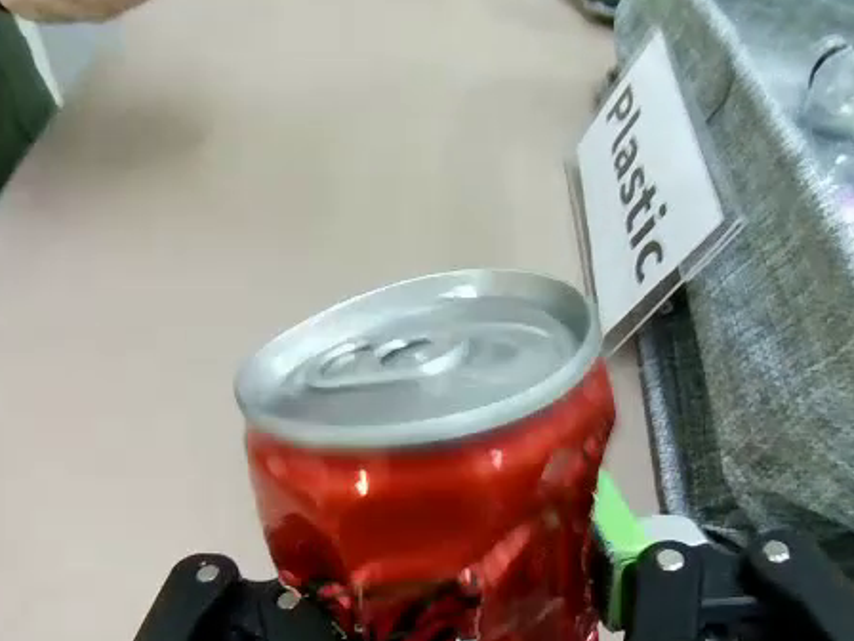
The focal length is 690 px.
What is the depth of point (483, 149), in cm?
33.4
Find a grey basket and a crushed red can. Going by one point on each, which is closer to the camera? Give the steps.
Grey basket: at (826, 430), depth: about 15.2 cm
Crushed red can: at (431, 418), depth: about 9.9 cm
Depths: 9.9 < 15.2
Closer to the camera: crushed red can
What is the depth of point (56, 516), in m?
0.215
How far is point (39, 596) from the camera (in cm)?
19.7
